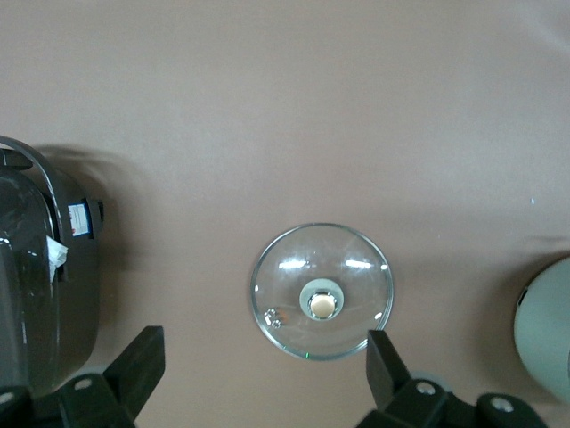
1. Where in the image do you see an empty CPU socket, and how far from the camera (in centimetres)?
I can't answer that: there isn't an empty CPU socket in the photo.
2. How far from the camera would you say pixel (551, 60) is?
I'd estimate 54.1 centimetres.
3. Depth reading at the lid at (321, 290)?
I'd say 54.4 centimetres.
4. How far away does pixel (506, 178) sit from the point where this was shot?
It's roughly 56.1 centimetres from the lens.
